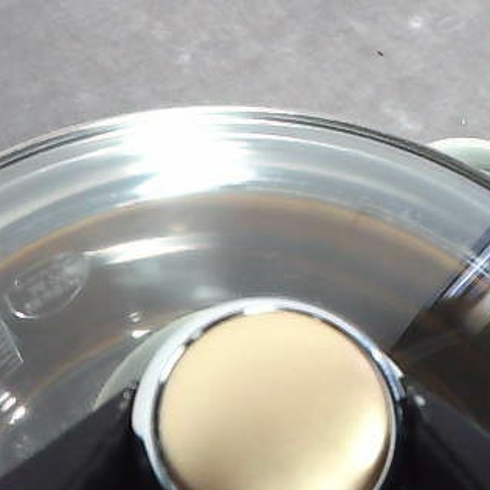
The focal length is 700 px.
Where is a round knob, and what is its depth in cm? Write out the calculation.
Pixel: (275, 424)
Opposite edges: (161, 392), (387, 456)
Span in pixels = √((387 − 161)² + (456 − 392)²) = 235 px
Physical span ≈ 3.5 cm
Depth = focal length × physical span / span in pixels = 700 × 3.5 / 235 = 10.4 cm
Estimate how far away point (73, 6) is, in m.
0.440
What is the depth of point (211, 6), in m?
0.452
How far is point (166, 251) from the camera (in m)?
0.210
